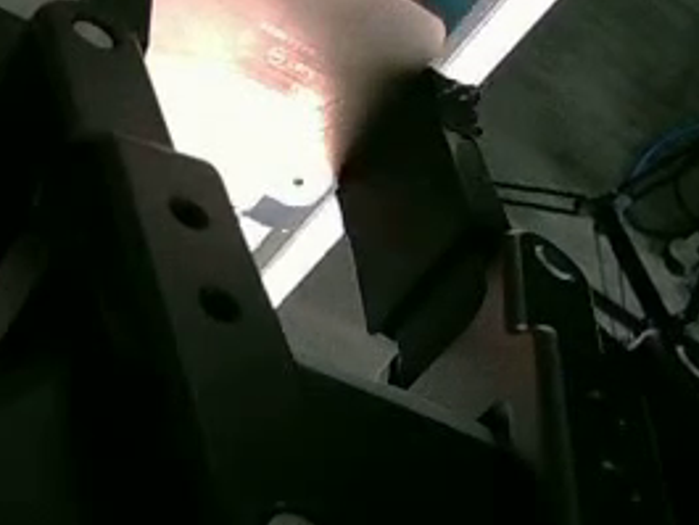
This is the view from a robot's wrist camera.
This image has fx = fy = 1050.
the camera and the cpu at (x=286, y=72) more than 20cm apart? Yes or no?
no
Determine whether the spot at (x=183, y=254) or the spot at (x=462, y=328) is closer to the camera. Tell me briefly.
That's the spot at (x=183, y=254).
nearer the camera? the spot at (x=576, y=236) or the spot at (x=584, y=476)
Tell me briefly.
Going with the spot at (x=584, y=476).
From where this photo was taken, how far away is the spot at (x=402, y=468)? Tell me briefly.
About 8.6cm.
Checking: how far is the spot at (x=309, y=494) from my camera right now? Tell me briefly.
I'd estimate 6.9cm.
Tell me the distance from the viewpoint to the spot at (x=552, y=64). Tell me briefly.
Roughly 134.3cm from the viewpoint.
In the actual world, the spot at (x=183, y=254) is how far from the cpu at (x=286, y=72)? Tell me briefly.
Straight line: 7.4cm.
